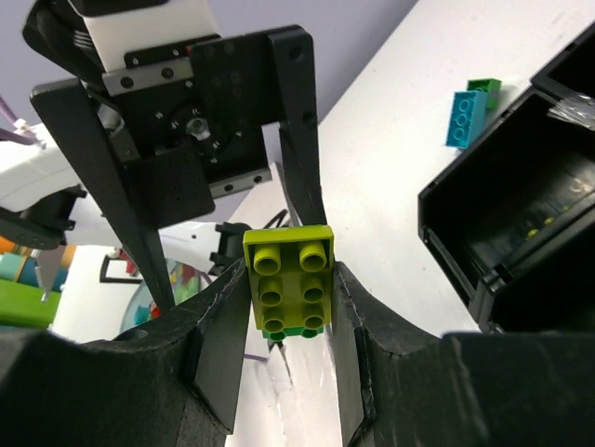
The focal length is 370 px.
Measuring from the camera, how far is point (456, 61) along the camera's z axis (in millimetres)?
500

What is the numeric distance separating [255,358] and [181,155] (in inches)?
20.40

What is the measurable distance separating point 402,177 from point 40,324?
2437 mm

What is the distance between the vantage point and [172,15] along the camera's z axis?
0.167m

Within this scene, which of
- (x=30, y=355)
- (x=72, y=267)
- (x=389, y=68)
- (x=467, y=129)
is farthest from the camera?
(x=72, y=267)

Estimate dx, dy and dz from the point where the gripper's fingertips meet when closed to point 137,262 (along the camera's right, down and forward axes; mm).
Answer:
(-78, 2, 31)

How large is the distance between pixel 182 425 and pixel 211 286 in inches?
1.80

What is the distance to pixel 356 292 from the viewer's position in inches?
4.12

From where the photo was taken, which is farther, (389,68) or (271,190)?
(271,190)

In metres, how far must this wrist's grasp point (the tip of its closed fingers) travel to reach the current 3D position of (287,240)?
0.019

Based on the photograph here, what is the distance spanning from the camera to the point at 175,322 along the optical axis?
0.083m

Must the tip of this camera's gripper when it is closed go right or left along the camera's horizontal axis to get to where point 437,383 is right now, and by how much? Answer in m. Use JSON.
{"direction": "right", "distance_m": 0.019}

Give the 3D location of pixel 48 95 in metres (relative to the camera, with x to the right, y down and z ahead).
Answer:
(-0.106, -0.052, 0.149)

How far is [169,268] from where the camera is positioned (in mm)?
1041

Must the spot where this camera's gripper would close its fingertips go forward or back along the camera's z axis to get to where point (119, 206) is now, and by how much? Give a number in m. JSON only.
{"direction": "forward", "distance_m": 0.024}

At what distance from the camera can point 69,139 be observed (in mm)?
159

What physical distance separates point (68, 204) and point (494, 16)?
1.965 ft

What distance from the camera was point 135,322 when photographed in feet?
3.391

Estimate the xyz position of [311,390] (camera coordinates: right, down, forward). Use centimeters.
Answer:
(1.0, 23.2, 50.0)

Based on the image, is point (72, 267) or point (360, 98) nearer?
point (360, 98)

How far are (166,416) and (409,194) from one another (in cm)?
45.9

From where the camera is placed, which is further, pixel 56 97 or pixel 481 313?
pixel 481 313

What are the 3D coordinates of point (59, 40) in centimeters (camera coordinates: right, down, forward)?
(-13.0, -9.6, 19.2)

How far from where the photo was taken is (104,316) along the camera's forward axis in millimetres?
1679

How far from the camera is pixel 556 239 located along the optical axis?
256mm

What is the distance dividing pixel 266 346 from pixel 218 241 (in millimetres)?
217

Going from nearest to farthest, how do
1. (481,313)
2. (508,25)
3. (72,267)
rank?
(481,313) < (508,25) < (72,267)
